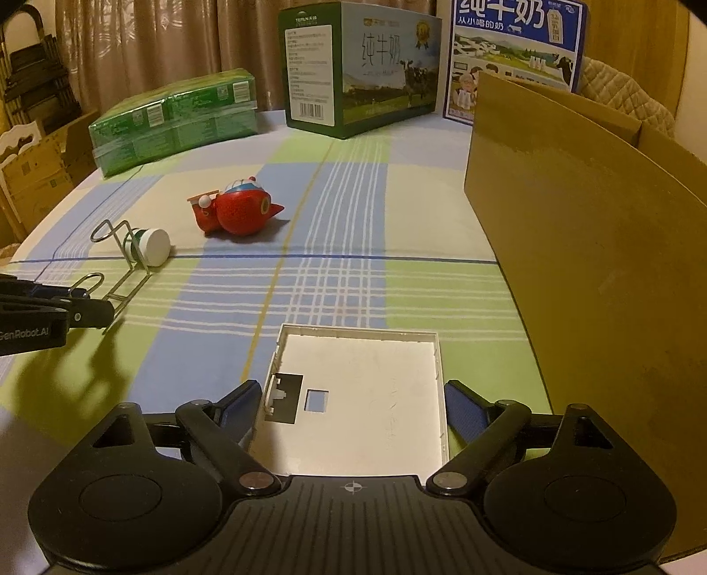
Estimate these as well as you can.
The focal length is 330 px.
In camera coordinates, the spot at <407, 244> has a depth of 0.248 meters.
Ranking the spot at <262, 34> and the spot at <360, 400> by depth, the farther comes out as the spot at <262, 34>.
The z-distance from the camera to the spot at <98, 136> is 0.329 meters.
